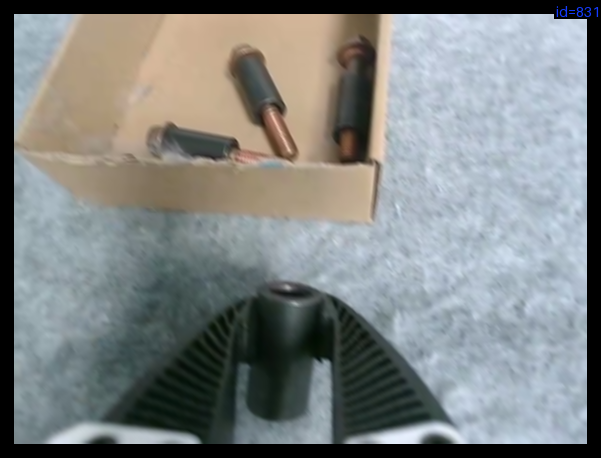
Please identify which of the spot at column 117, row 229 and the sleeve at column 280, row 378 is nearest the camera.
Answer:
It looks like the sleeve at column 280, row 378 is nearer.
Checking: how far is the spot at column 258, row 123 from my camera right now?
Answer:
22.7 cm.
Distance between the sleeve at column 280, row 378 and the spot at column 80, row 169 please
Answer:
The distance is about 13.1 cm.
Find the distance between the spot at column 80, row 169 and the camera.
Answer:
About 18.6 cm.
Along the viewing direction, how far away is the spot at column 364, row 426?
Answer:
It's roughly 8.1 cm from the lens.
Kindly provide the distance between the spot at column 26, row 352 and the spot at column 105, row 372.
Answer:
4.2 cm or so.
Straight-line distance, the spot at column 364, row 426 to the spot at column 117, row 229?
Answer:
About 17.3 cm, straight-line.
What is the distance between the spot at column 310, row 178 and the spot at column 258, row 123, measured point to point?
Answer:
About 7.6 cm.
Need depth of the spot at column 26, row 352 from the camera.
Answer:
About 19.1 cm.
